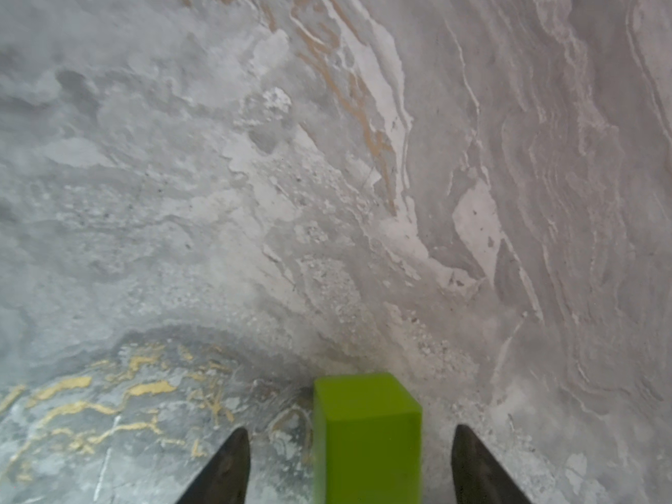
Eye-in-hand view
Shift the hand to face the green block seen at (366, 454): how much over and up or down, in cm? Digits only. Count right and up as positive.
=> (0.3, -0.3)
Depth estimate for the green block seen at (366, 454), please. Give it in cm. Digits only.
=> 9.7
